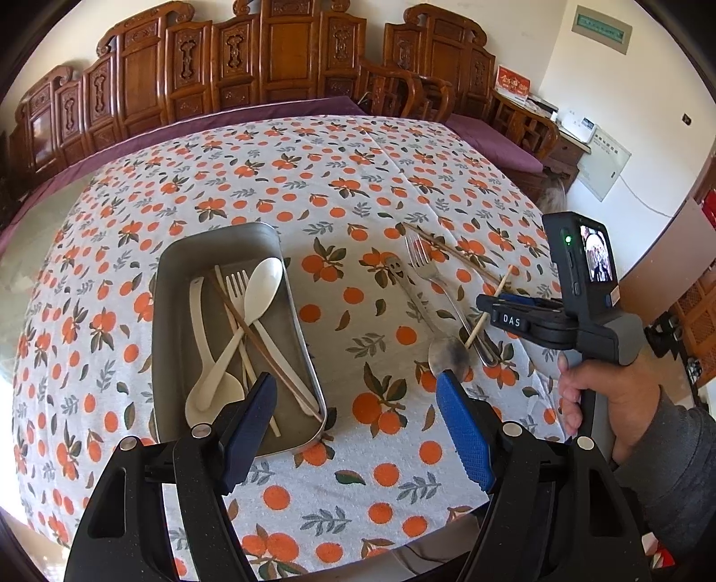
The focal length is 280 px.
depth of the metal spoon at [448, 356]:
26 cm
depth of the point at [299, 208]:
35 cm
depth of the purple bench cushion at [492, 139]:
97 cm
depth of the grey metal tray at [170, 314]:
22 cm
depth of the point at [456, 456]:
20 cm
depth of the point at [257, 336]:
24 cm
